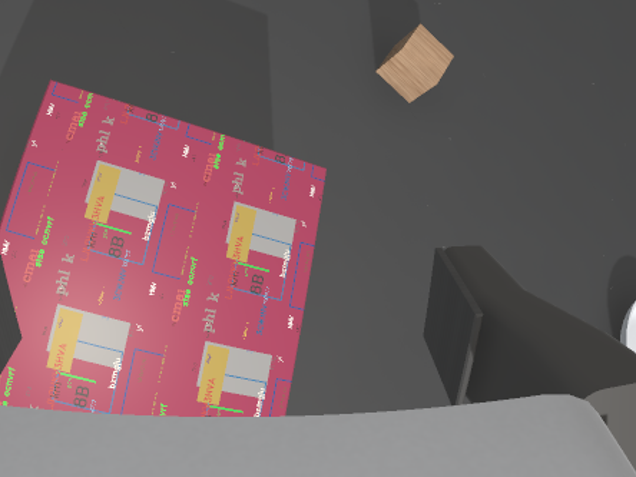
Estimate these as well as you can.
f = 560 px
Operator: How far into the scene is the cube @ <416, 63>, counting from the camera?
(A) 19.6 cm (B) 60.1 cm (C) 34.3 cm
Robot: C
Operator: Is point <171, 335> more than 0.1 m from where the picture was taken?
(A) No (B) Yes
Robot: B
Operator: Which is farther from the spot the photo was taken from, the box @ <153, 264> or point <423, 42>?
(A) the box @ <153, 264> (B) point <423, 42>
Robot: B
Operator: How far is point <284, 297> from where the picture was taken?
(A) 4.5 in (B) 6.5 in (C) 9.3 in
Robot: C
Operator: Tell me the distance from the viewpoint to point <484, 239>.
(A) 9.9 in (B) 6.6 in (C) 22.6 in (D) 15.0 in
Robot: D
